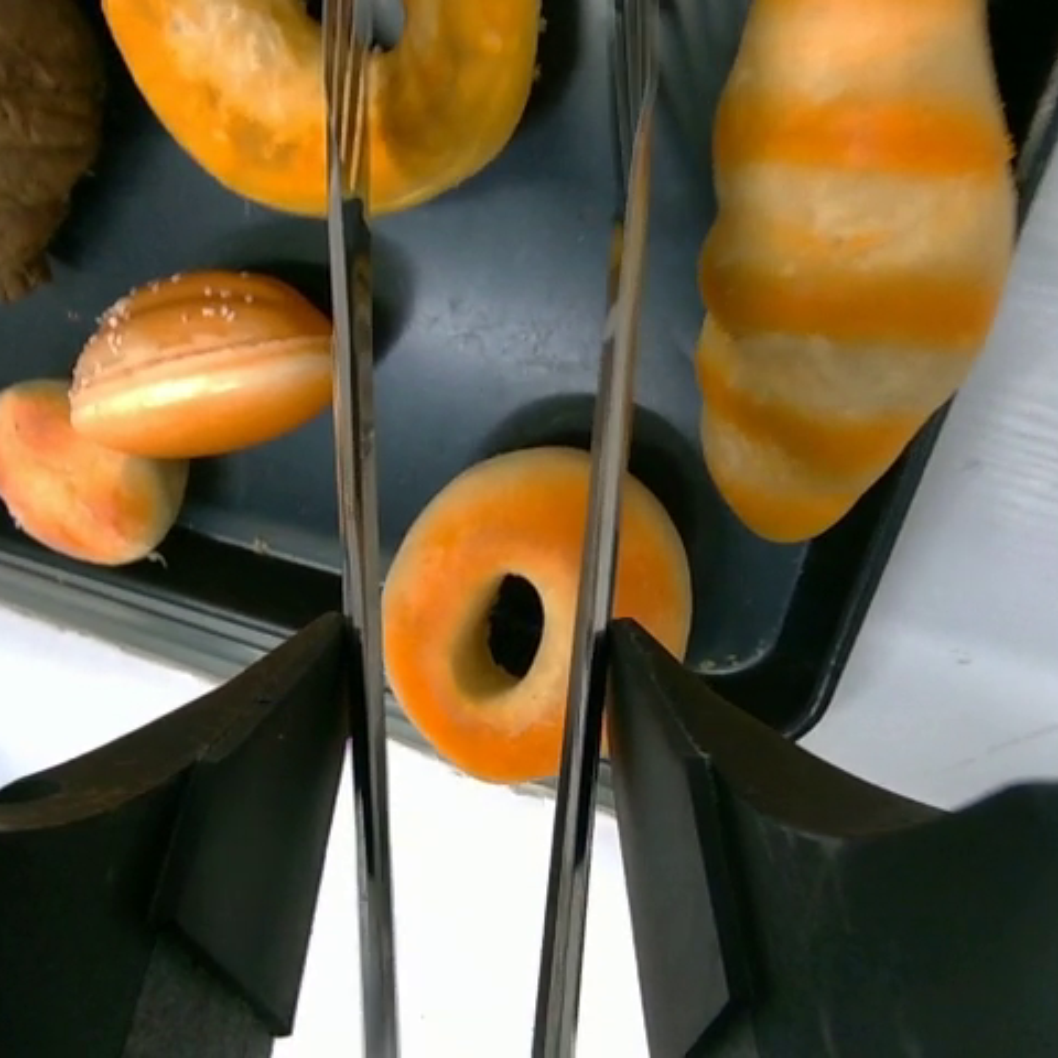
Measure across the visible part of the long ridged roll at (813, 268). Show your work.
Physical size ≈ 5.6 cm
Endpoints: (699, 266), (1005, 274)
Size in the image = sqrt((1005 - 699)^2 + (274 - 266)^2) = 306 px
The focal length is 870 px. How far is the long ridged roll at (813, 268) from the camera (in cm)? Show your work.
Depth = focal length * physical size / size in the image = 870 * 5.6 / 306 = 15.9 cm
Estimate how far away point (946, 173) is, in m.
0.144
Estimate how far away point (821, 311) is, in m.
0.159
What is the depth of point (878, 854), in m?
0.043
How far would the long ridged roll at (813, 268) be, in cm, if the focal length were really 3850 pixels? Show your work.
Depth = focal length * physical size / size in the image = 3850 * 5.6 / 306 = 70.5 cm
